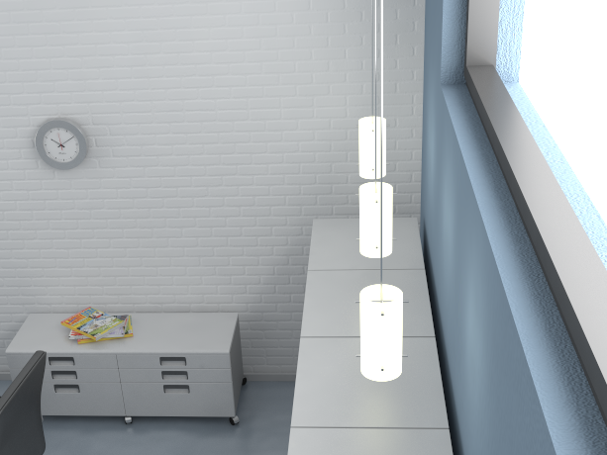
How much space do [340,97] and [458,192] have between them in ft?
5.69

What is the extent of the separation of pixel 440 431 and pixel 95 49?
8.79 feet

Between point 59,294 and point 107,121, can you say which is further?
point 59,294

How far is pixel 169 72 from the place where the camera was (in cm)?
447

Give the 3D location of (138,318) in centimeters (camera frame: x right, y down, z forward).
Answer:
(-94, 52, 495)

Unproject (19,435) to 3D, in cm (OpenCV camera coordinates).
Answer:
(-123, 90, 371)

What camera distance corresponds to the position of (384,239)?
3.23 metres

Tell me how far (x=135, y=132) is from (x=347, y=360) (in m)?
1.97

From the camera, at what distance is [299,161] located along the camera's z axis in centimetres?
463

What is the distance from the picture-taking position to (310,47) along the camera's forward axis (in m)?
4.38

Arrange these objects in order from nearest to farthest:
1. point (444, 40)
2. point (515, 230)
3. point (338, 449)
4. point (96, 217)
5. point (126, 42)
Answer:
point (515, 230) < point (338, 449) < point (444, 40) < point (126, 42) < point (96, 217)

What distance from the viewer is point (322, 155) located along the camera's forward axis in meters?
4.61

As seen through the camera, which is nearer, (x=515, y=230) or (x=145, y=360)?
(x=515, y=230)

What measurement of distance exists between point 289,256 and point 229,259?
1.11ft

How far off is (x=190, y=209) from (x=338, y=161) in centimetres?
85

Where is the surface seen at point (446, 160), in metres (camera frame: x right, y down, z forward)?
(0.52, -0.25, 3.28)

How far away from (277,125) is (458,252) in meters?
1.90

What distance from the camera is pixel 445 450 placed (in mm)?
2772

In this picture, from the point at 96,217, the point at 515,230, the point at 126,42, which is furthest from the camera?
the point at 96,217

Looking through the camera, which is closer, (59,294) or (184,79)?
(184,79)

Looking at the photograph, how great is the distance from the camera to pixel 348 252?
13.5ft

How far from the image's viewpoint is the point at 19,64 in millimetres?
4489

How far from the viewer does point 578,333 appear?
1.65 meters
